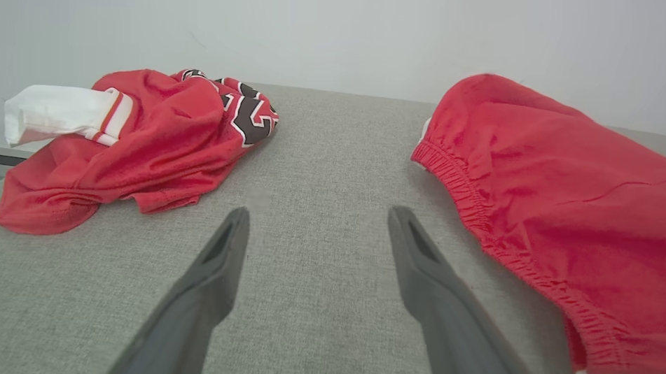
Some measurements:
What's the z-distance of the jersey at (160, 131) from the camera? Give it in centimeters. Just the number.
22.8

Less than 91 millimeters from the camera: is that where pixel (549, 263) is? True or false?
false

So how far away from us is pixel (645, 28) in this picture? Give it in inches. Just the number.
21.5

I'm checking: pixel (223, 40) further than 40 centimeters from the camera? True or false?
true

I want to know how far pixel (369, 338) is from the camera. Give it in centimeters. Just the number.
17.6

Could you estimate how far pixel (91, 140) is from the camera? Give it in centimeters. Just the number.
25.3

